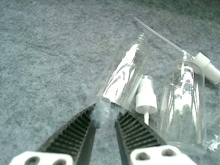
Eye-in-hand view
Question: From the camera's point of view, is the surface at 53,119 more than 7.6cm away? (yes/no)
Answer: Yes

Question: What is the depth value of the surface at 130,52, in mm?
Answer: 170mm

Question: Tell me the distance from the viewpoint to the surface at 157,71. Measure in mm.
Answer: 210mm

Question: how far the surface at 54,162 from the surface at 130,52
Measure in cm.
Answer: 12.8cm

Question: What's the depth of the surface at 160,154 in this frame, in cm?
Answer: 7.5cm

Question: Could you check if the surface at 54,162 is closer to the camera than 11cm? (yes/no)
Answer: Yes

